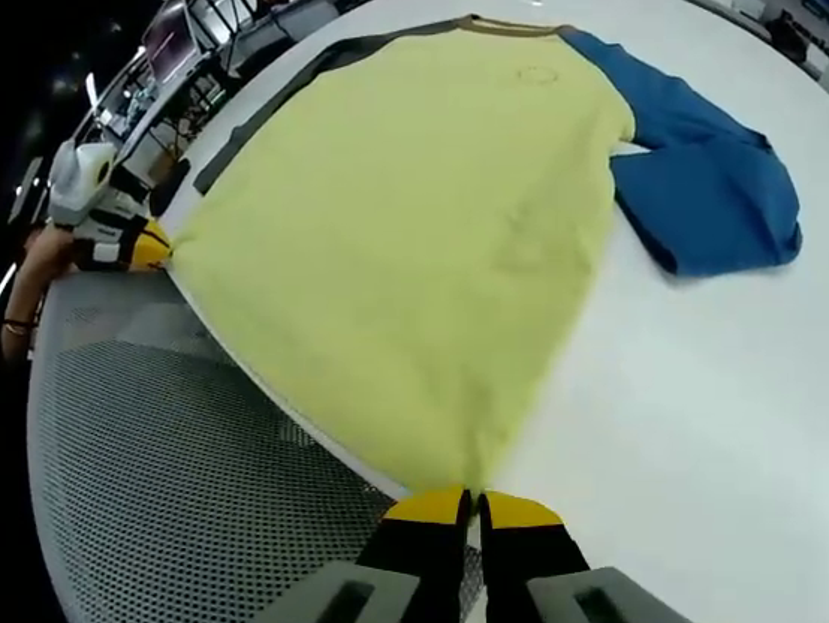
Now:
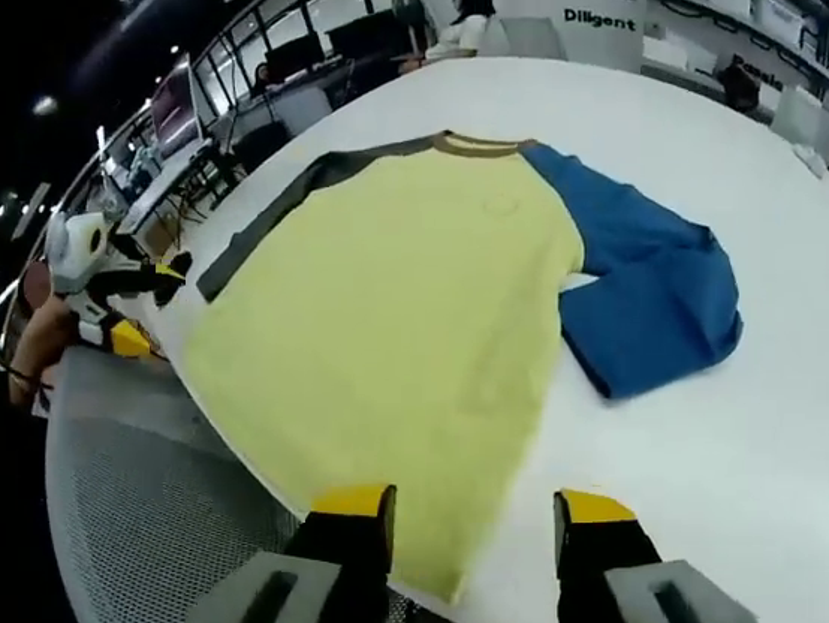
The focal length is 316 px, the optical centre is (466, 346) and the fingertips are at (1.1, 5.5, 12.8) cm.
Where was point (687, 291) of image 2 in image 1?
[748, 182]
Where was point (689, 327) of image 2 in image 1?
[752, 218]
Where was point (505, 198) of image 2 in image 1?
[542, 70]
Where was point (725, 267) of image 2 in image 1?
[784, 174]
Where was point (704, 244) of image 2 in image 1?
[761, 146]
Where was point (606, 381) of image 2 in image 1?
[671, 252]
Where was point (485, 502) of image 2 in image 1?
[529, 366]
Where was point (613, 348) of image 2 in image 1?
[675, 221]
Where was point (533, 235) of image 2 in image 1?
[577, 103]
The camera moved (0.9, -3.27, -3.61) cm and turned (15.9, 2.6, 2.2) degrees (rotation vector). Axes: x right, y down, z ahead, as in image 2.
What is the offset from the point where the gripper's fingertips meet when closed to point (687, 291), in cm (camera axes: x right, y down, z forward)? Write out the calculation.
Same point in image 1: (748, 182)
Lens distortion: too large to triangulate
Estimated depth ≈ 19.0 cm
Right of the camera ≈ 16.3 cm
Down from the camera ≈ -4.1 cm
Offset = (right, down, depth) - fingertips = (16.3, -4.1, 19.0) - (1.1, 5.5, 12.8) = (15.2, -9.6, 6.2) cm
Would closing now pinch that exact spot? no
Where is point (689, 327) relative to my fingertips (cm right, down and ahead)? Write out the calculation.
Same point in image 1: (752, 218)
Lens distortion: too large to triangulate
Estimated depth ≈ 18.1 cm
Right of the camera ≈ 15.5 cm
Down from the camera ≈ -1.3 cm
Offset = (right, down, depth) - fingertips = (15.5, -1.3, 18.1) - (1.1, 5.5, 12.8) = (14.4, -6.8, 5.3) cm
Would closing now pinch that exact spot? no
